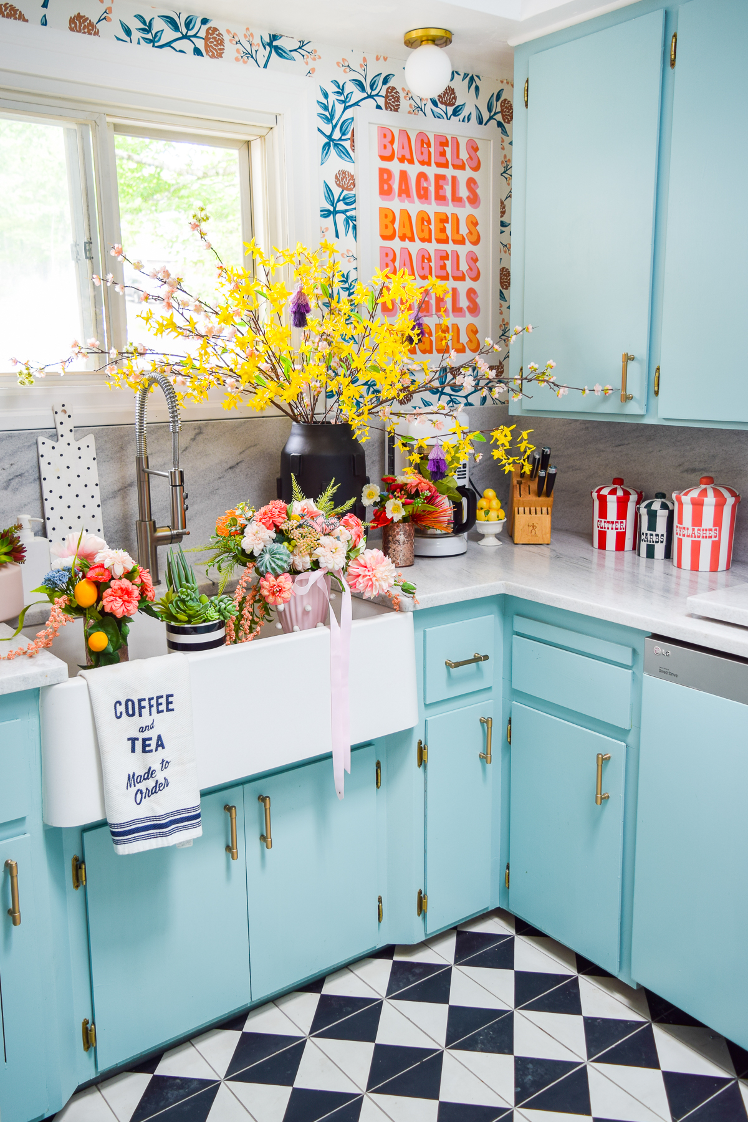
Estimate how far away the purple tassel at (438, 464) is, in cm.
230.1
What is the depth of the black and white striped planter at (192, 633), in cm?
167.8
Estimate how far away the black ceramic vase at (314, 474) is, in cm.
214.6
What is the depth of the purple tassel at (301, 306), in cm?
201.8
